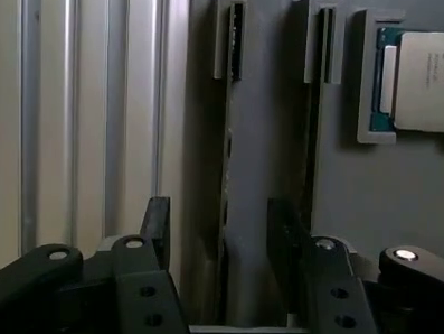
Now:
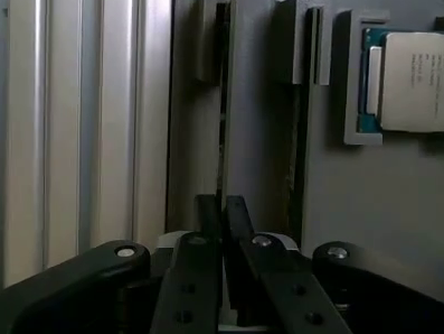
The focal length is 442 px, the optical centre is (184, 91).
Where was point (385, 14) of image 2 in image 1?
[401, 13]
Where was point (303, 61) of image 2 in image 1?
[316, 61]
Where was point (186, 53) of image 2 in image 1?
[205, 52]
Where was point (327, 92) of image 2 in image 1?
[339, 91]
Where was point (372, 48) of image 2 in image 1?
[387, 47]
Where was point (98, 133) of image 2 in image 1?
[122, 127]
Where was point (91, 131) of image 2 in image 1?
[115, 125]
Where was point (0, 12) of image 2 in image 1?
[33, 19]
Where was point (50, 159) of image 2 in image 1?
[78, 150]
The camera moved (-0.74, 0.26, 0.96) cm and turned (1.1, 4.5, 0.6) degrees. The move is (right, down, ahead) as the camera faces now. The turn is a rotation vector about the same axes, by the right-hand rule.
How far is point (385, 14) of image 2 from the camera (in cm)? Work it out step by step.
Match in image 1: (401, 13)
Lens distortion: small
Without the rotation = (401, 13) rotated by (-1.1, -4.5, -0.6) degrees = (358, 22)
Shift in x = 358 - 385 = -27 px
Pixels from centre = 358 - 184 = 174 px
Depth = (focal length · move right - pixels from centre · move ahead) / shift = (442 · (-0.74) - 174 · 0.96) / (-27) = (-327.08 - 167.04) / (-27) = -494.12 / (-27) = 18.3 cm
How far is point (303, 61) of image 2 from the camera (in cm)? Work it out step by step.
Match in image 1: (316, 61)
Lens distortion: small
Without the rotation = (316, 61) rotated by (-1.1, -4.5, -0.6) degrees = (279, 69)
Shift in x = 279 - 303 = -24 px
Pixels from centre = 279 - 184 = 95 px
Depth = (focal length · move right - pixels from centre · move ahead) / shift = (442 · (-0.74) - 95 · 0.96) / (-24) = (-327.08 - 91.2) / (-24) = -418.28 / (-24) = 17.4 cm
